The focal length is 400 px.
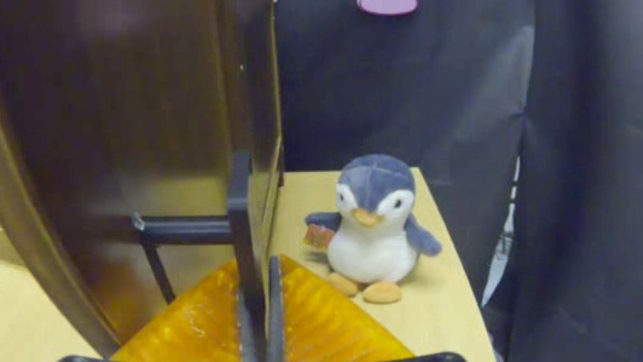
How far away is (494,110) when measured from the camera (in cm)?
93.0

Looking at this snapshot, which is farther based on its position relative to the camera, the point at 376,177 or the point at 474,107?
the point at 474,107

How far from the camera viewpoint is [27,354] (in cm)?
37.6

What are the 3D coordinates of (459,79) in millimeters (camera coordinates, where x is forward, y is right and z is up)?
(894, 355, 270)

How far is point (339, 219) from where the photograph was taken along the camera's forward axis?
544mm

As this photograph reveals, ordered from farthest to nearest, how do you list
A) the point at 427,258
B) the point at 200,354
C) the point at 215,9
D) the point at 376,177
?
the point at 427,258
the point at 376,177
the point at 215,9
the point at 200,354

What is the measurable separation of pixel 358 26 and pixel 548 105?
1.647 feet

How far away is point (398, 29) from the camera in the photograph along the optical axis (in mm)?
822

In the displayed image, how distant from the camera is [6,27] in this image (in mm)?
63

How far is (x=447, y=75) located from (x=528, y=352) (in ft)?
2.76

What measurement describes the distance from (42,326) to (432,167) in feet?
3.17

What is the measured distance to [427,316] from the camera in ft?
1.61

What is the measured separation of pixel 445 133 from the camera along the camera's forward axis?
973 millimetres

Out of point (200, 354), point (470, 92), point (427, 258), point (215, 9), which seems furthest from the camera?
point (470, 92)

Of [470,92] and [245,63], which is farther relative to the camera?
[470,92]

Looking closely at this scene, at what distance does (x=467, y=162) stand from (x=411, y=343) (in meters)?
0.69

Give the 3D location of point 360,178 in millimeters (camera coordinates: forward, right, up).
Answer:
(458, 47, 2)

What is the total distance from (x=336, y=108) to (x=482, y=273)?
2.704ft

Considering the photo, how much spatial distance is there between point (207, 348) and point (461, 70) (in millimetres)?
946

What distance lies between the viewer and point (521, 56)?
2.783 feet

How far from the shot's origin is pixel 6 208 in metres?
0.08

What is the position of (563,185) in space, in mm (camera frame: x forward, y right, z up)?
(743, 543, -41)

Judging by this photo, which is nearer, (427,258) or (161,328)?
(161,328)
